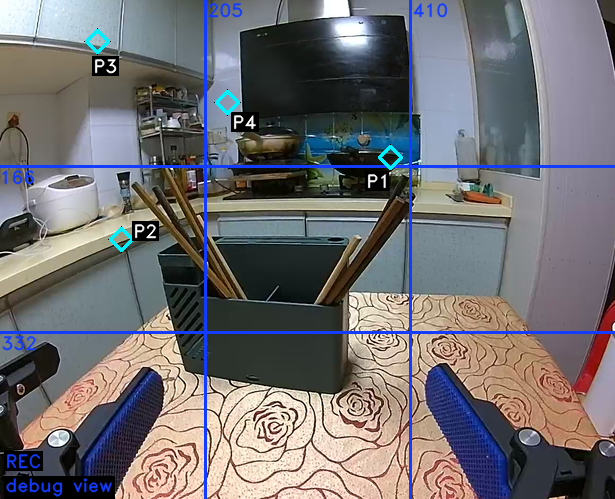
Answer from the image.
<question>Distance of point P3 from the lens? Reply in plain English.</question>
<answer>It's about 0.848 m away.</answer>
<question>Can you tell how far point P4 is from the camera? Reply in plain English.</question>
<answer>That's 1.710 m.</answer>
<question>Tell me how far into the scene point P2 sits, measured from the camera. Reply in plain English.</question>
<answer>0.860 m, roughly.</answer>
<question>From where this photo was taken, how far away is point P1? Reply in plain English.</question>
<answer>I'd say 1.271 m.</answer>
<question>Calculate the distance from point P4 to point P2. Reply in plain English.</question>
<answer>Estimated: 1.182 m.</answer>
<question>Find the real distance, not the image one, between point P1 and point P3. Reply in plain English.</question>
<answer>~1.256 m</answer>
